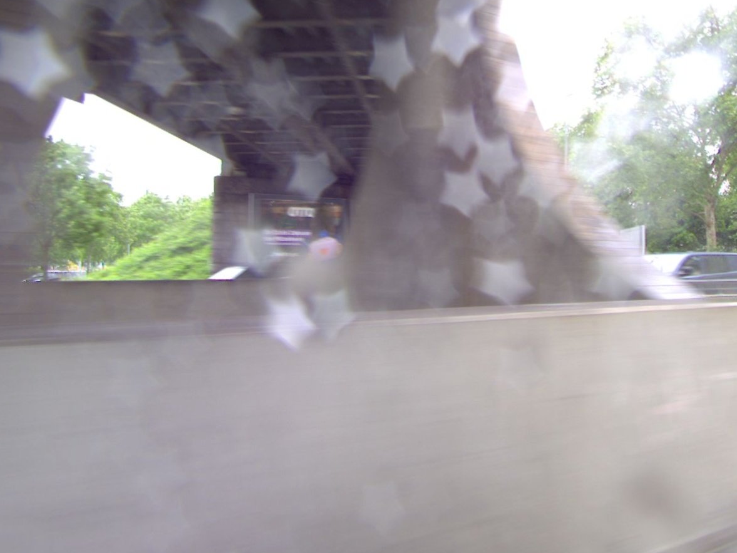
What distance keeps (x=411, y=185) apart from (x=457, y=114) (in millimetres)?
1039

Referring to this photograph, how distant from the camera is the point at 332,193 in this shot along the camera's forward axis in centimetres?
2494

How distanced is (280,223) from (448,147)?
17.7 meters

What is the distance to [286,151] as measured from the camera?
23793mm

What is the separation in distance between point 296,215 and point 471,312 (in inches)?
722

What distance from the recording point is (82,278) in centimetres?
894

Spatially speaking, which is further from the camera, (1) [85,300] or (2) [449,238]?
(1) [85,300]

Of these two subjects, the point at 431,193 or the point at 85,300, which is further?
the point at 85,300

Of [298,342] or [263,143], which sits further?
[263,143]

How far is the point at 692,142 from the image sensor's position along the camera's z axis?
3344 cm

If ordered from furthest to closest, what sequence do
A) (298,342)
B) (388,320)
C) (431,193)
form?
(298,342)
(388,320)
(431,193)

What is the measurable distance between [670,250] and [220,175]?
4789cm

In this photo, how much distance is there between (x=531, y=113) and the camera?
19.3 feet

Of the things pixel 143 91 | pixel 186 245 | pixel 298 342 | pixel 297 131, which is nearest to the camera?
pixel 298 342

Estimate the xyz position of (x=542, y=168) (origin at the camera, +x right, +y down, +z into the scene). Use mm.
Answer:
(1577, -945, 5494)

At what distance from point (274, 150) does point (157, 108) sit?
7.14 m

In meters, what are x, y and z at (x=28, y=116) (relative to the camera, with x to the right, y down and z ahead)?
(-1.93, -0.87, 3.54)

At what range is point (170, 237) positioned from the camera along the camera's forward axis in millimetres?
28608

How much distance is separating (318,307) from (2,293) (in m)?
6.74

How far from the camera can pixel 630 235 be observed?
119ft

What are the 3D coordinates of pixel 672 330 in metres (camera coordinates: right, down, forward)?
(1.33, 0.23, 2.66)

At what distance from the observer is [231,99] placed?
15.2m

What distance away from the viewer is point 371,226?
7.90 meters
